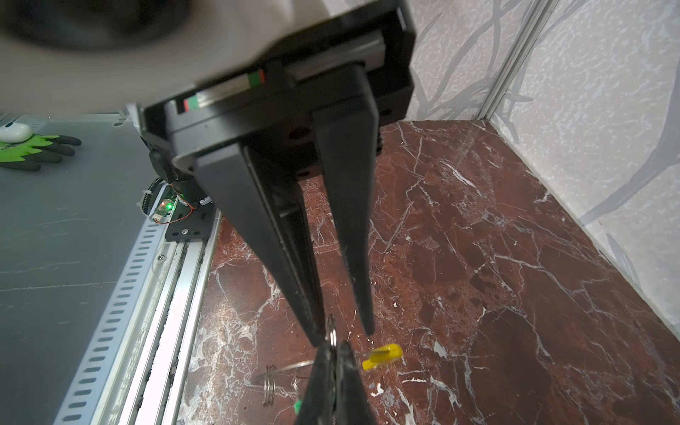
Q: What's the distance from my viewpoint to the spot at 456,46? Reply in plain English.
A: The z-distance from the camera to the spot at 456,46 is 61.6 centimeters.
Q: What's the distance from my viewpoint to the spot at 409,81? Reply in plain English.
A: Along the camera's viewing axis, the spot at 409,81 is 9.2 centimeters out.
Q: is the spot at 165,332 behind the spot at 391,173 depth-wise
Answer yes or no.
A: No.
